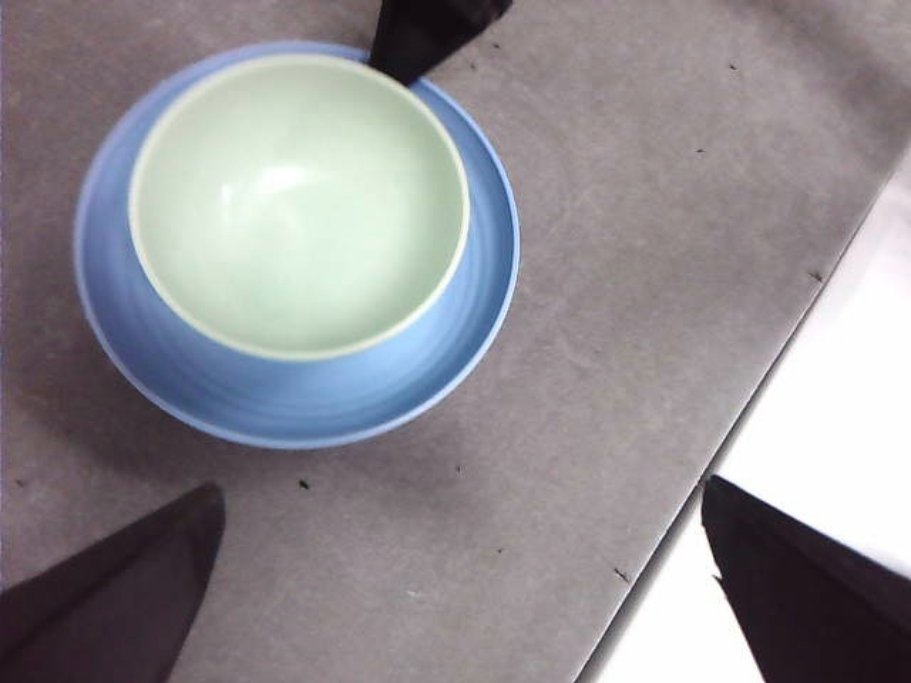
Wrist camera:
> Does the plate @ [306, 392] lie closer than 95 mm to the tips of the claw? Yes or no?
No.
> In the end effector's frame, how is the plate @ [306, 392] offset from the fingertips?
Move the gripper 0.074 m left, 0.054 m down and 0.163 m forward.
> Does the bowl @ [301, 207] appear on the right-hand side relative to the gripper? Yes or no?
No.
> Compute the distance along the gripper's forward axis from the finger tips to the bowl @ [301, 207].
It's 0.212 m.
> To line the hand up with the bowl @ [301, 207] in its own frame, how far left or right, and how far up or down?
To center the bowl @ [301, 207] on the tool axis, the gripper moves 0.081 m left and 0.023 m up.
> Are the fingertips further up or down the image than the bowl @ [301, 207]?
The fingertips are further down in the image.
